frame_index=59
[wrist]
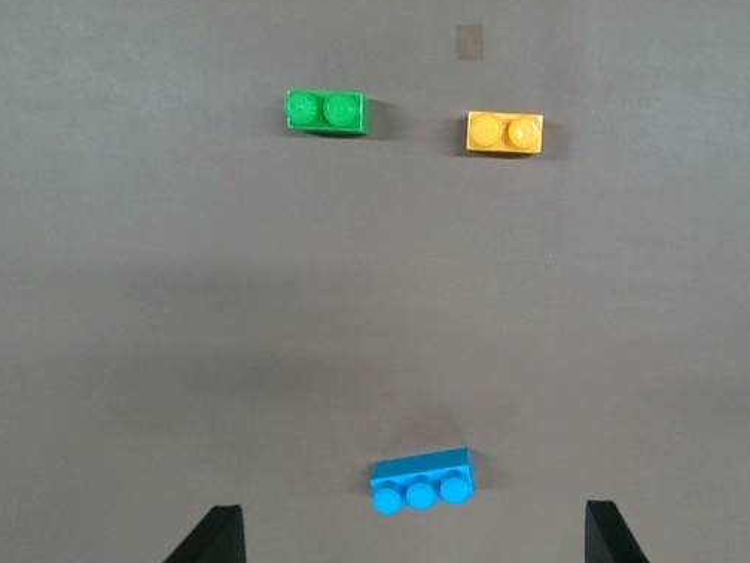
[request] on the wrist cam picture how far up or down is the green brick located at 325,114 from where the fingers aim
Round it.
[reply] up: 18 centimetres
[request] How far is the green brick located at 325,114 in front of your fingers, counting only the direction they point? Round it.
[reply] 33 centimetres
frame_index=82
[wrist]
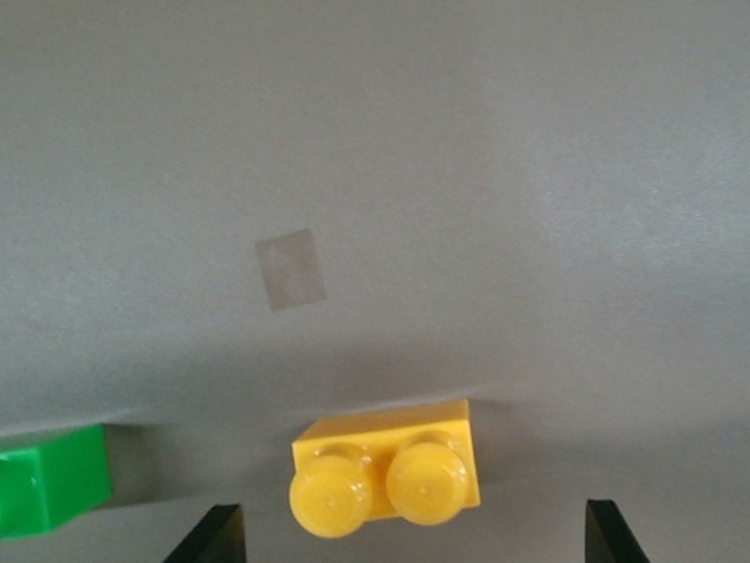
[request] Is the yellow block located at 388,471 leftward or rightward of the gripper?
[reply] left
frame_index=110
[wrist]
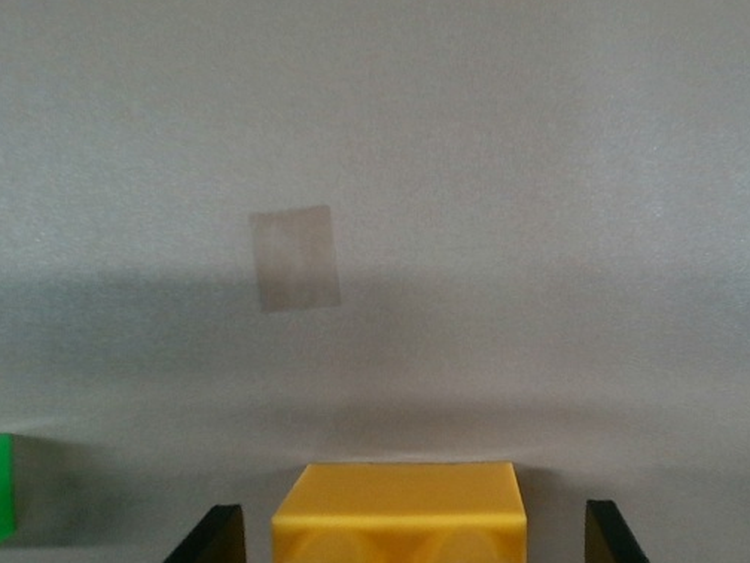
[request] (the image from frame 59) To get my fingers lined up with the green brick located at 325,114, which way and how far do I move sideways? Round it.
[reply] left: 10 centimetres
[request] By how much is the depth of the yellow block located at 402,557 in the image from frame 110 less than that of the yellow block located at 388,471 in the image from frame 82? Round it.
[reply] 5 centimetres
